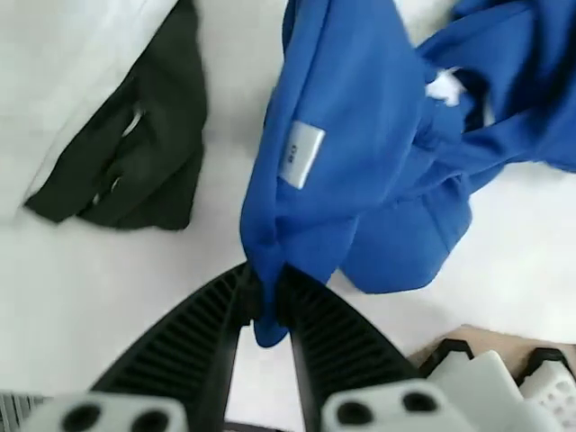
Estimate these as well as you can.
Prompt: camera to pixel x=354, y=333 longer than camera to pixel x=356, y=292? Yes or no?
Response: No.

Prompt: camera to pixel x=191, y=92 longer than camera to pixel x=85, y=331? Yes or no?
Response: No.

Prompt: camera to pixel x=261, y=21 longer than camera to pixel x=190, y=383? Yes or no?
Response: Yes.

